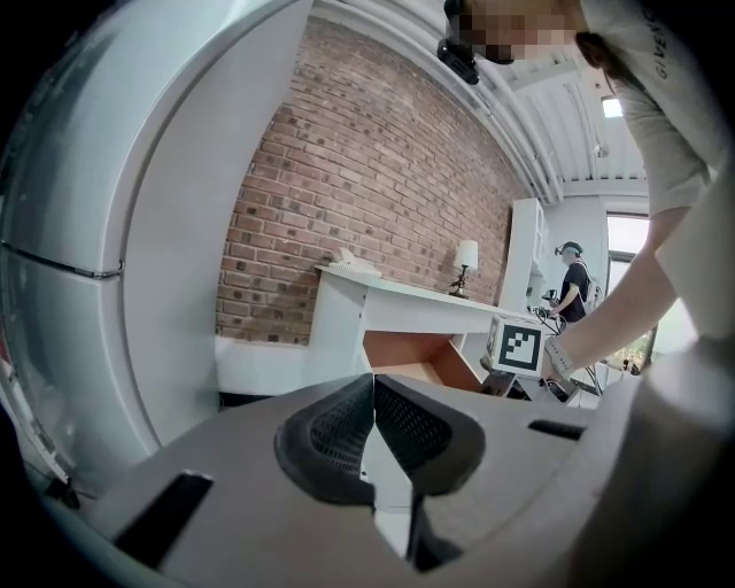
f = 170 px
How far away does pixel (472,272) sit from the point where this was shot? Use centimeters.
129.0 centimetres
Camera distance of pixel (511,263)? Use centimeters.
140.6 centimetres
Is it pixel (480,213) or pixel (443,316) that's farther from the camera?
Pixel (480,213)
